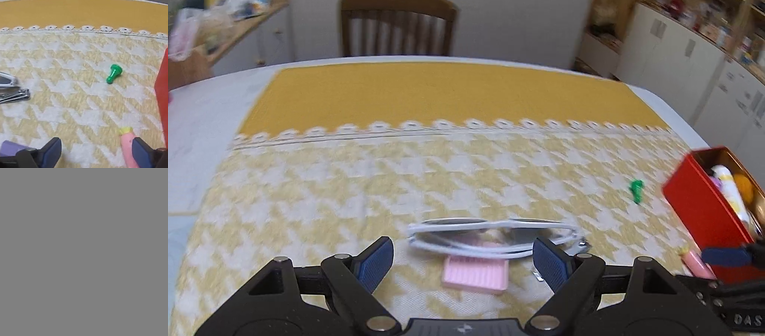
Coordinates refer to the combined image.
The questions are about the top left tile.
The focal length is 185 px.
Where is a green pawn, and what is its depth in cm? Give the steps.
Position in the image: (113, 73)
Opposite edges: (111, 83), (118, 64)
Size in pixels = sqrt((118 - 111)^2 + (83 - 64)^2) = 20 px
Actual size ≈ 2.7 cm
Depth = focal length * actual size / size in pixels = 185 * 2.7 / 20 = 25.0 cm
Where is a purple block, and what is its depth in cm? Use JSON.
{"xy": [11, 148], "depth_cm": 16.2}
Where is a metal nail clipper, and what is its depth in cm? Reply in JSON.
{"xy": [10, 97], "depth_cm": 21.5}
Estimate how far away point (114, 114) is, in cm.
21.1
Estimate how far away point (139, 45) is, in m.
0.30
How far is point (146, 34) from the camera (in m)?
0.32
